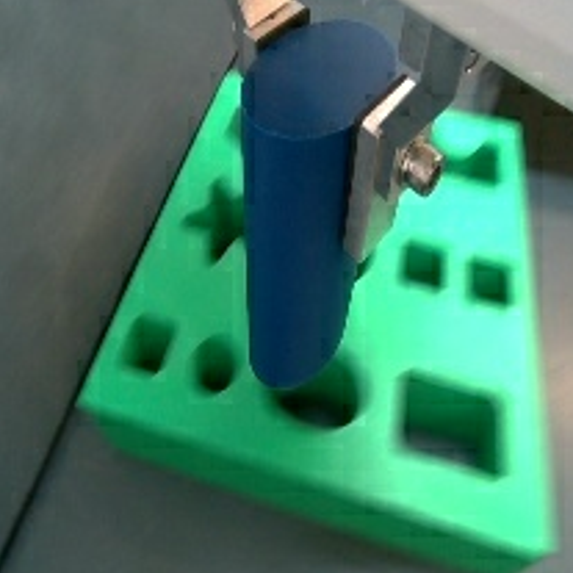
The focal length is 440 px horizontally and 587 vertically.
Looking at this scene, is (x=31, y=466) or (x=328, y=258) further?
(x=31, y=466)

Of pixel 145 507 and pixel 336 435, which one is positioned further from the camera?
pixel 145 507

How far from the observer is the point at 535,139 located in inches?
13.96

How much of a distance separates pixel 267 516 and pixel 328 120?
18.9 cm

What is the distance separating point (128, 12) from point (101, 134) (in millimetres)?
93

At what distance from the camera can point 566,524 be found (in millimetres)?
242

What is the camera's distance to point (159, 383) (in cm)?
23.2

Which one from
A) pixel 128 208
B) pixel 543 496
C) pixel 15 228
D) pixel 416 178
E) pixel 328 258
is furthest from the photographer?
pixel 128 208

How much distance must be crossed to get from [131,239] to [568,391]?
1.034ft

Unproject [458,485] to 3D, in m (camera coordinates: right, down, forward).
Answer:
(0.081, 0.071, 0.204)

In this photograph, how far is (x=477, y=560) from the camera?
21.6cm

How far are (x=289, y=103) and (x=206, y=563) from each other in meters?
0.197

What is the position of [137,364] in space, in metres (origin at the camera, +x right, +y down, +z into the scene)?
(-0.089, 0.034, 0.258)

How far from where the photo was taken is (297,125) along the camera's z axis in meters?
0.115

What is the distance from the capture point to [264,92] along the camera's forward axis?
0.400 ft

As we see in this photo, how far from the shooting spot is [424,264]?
0.928ft

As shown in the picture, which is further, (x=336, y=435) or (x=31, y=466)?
(x=31, y=466)

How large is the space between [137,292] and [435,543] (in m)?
0.194

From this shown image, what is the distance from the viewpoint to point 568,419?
26.9cm

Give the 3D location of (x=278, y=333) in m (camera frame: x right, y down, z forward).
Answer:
(-0.003, 0.013, 0.164)

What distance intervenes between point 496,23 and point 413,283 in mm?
237

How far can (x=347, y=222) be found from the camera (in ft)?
0.456

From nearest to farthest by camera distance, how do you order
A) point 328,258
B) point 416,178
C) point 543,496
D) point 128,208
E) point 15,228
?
point 416,178
point 328,258
point 543,496
point 15,228
point 128,208
